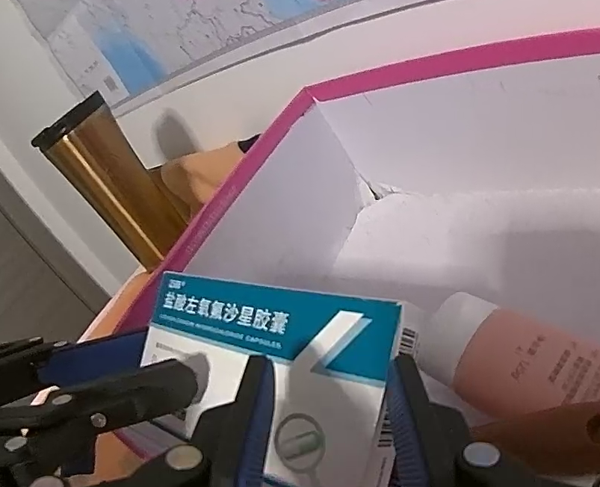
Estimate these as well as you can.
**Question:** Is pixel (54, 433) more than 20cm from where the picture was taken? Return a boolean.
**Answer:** False

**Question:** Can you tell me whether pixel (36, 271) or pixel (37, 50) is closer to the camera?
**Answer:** pixel (37, 50)

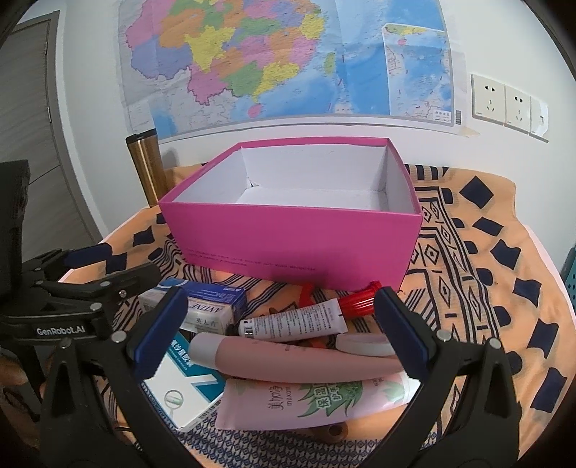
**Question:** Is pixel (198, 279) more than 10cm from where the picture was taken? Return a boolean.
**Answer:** True

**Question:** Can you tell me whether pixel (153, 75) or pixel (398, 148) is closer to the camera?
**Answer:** pixel (398, 148)

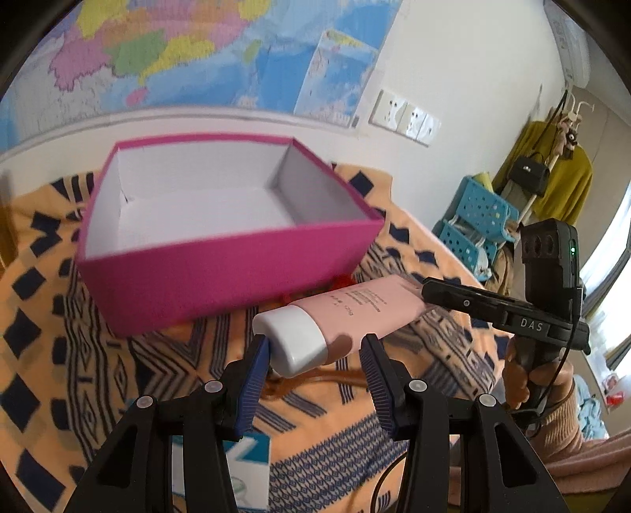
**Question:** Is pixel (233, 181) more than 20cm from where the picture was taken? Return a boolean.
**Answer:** True

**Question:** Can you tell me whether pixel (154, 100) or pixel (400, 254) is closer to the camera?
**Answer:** pixel (154, 100)

